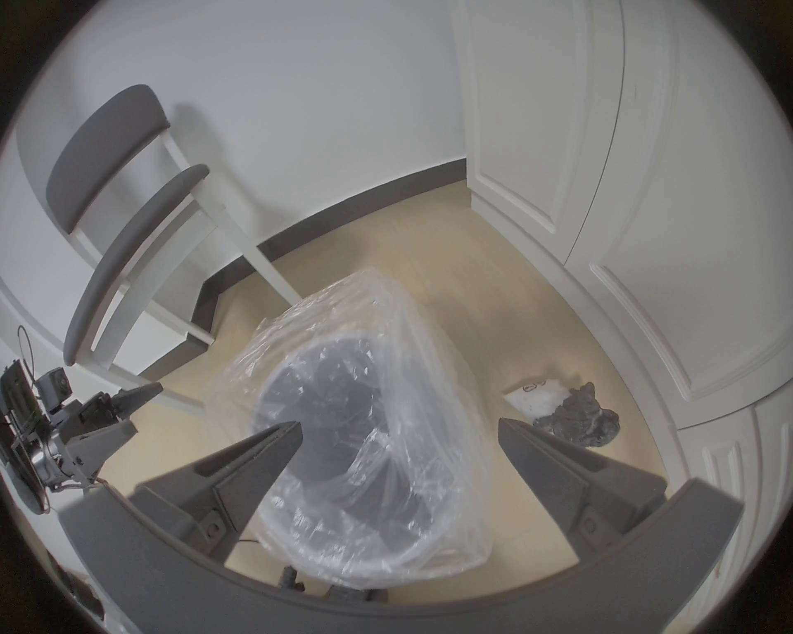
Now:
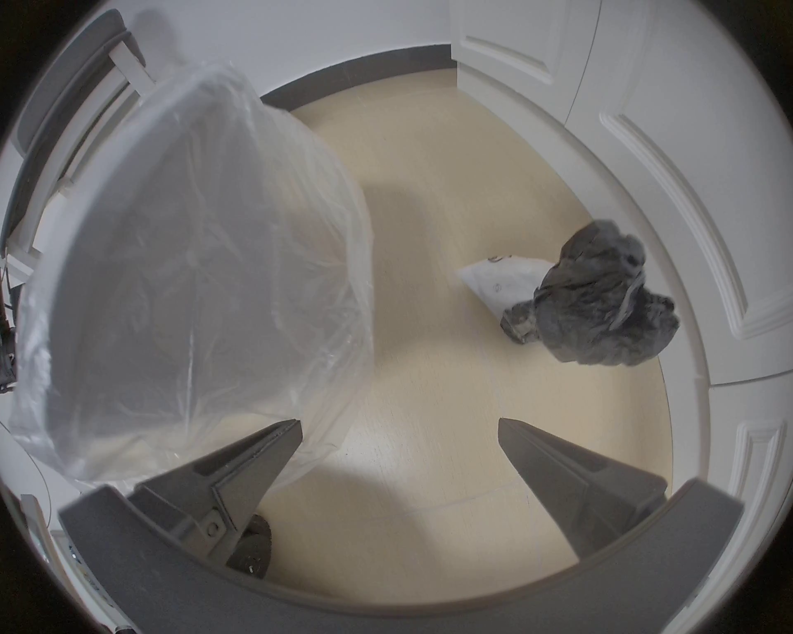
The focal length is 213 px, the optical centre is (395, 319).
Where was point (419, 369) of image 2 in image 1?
[487, 458]
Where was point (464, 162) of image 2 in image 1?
[494, 299]
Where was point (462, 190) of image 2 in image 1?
[497, 327]
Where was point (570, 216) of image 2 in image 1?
[571, 331]
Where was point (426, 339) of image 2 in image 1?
[489, 440]
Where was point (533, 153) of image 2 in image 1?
[540, 277]
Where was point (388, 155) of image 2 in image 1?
[438, 297]
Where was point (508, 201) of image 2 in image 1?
[528, 330]
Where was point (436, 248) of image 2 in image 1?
[487, 377]
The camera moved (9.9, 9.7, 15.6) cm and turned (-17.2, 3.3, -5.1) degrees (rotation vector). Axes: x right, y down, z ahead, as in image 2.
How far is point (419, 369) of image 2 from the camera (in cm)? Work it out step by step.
Same point in image 1: (487, 458)
Lens distortion: too large to triangulate
Depth by eye ≈ 23.1 cm
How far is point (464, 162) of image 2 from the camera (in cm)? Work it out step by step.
Same point in image 1: (494, 299)
Lens distortion: too large to triangulate
Depth by eye ≈ 29.9 cm
